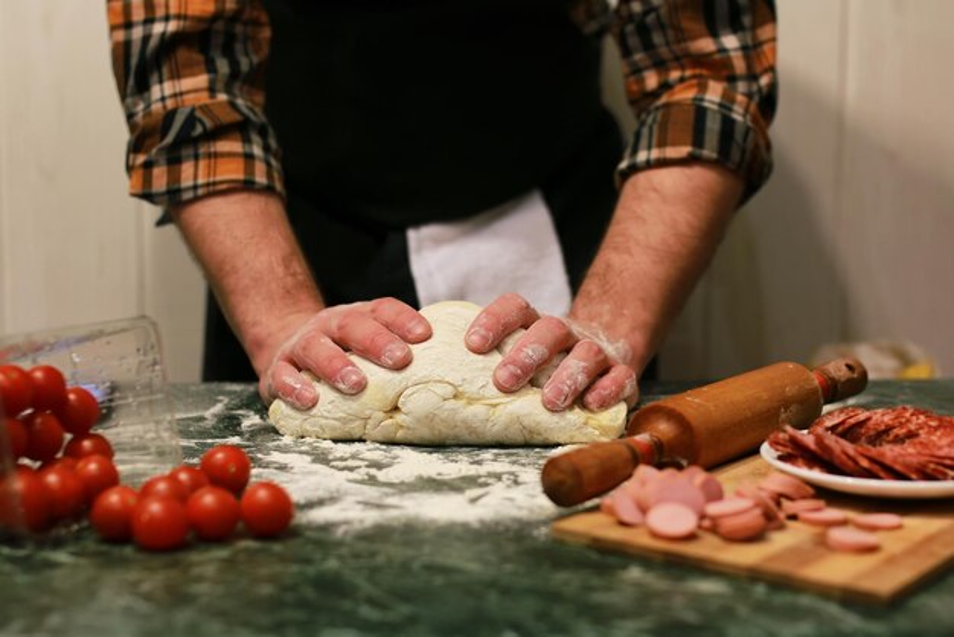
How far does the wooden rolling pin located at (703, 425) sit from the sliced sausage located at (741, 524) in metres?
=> 0.2 meters.
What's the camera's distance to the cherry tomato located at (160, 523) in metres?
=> 1.1 meters.
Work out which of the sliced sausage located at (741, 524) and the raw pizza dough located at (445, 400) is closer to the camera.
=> The sliced sausage.
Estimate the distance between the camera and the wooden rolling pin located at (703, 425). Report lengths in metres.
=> 1.3 meters.
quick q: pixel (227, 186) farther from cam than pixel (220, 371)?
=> No.
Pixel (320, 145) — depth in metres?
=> 1.9 meters.
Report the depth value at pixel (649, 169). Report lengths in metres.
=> 1.8 meters.
